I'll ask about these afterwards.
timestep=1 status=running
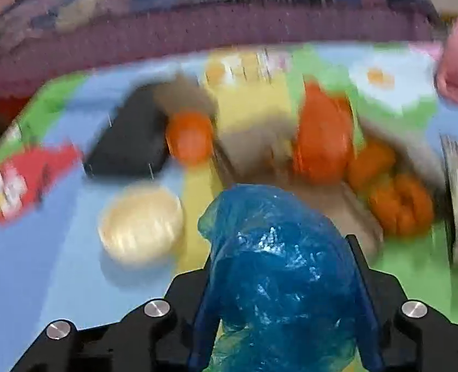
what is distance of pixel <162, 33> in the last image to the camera around 40.5 inches
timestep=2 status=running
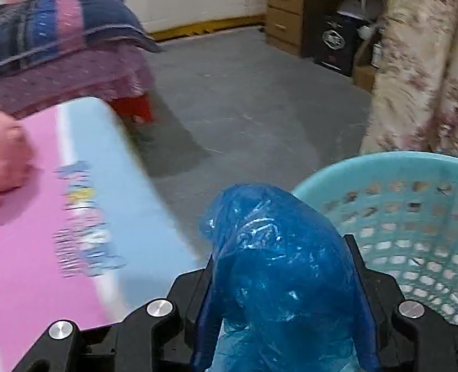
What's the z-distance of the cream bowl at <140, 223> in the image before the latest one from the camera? around 9.0 inches
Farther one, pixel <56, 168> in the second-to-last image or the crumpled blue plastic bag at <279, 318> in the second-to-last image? pixel <56, 168> in the second-to-last image
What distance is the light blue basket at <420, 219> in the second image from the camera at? around 11.1 inches
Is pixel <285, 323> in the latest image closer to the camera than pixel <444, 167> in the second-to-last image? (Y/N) Y
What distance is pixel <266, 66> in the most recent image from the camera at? around 71.0 inches
